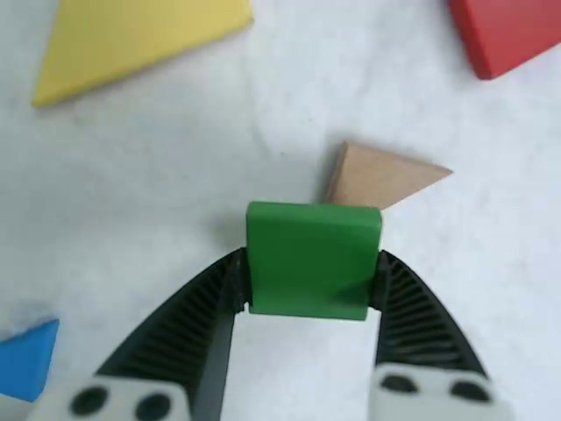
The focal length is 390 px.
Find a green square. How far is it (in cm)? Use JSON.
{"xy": [312, 253], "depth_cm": 11.3}
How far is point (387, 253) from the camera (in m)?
0.121
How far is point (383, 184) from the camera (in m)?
0.125
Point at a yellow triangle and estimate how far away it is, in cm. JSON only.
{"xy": [103, 39], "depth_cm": 11.1}
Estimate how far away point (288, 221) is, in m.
0.109
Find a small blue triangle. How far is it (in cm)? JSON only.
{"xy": [26, 354], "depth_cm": 14.5}
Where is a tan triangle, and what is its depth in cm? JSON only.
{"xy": [371, 177], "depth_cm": 12.4}
